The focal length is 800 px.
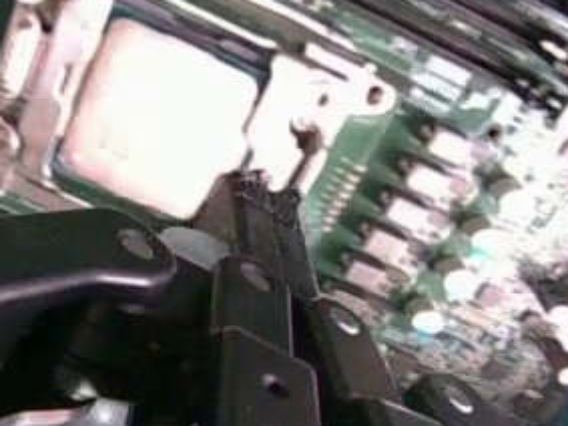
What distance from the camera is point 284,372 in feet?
0.314

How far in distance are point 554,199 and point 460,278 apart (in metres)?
0.032

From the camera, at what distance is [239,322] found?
0.344 feet

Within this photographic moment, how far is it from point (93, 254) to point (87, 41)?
3.99 inches

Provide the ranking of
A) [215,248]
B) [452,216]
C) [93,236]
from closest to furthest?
[93,236] → [215,248] → [452,216]

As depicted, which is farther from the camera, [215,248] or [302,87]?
[302,87]

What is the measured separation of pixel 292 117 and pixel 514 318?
0.297ft

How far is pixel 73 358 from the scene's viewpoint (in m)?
0.103

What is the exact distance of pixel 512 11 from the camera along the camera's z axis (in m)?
0.196

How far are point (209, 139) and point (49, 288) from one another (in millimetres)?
110

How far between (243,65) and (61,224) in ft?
0.325

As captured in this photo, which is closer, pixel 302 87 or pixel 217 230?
pixel 217 230

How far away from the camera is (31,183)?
21.0 cm

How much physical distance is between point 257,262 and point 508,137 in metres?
0.107

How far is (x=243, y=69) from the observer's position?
0.195 metres

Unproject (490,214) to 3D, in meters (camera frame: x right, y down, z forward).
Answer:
(0.054, 0.001, 0.220)

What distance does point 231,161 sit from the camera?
203mm

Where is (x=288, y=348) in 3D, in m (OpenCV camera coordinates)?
(0.000, 0.018, 0.107)

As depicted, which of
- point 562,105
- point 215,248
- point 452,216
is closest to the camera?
point 215,248

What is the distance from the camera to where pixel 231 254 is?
137 millimetres

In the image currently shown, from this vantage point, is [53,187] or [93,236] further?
[53,187]

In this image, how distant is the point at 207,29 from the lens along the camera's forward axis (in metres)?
0.194

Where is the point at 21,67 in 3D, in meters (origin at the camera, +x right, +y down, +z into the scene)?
(-0.065, -0.036, 0.194)
